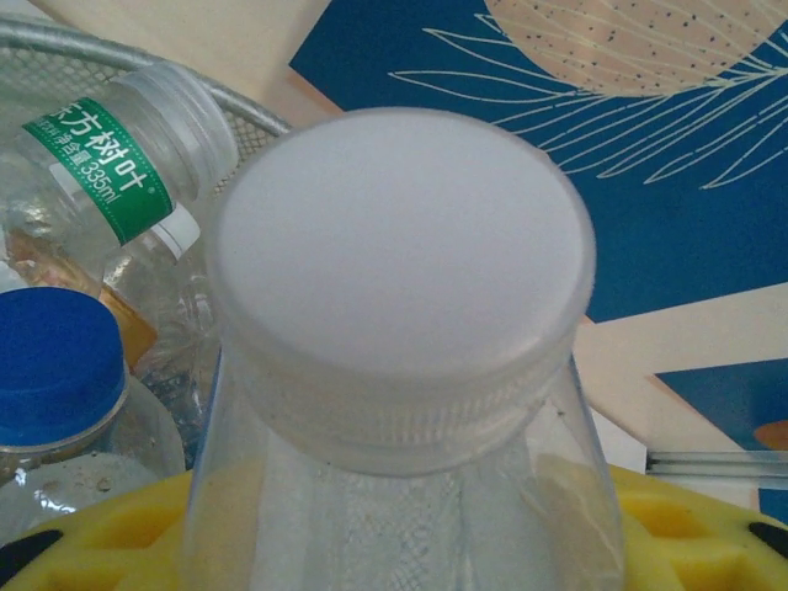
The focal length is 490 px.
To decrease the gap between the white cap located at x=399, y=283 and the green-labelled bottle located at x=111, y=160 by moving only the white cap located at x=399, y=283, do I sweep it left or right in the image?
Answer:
left
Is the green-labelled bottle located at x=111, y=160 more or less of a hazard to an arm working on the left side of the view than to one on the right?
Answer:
more
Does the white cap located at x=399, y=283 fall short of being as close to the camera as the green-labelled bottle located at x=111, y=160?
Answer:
no
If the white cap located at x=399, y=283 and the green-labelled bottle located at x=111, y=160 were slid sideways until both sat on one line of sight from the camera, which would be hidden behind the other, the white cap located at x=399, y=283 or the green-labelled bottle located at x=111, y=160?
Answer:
the green-labelled bottle
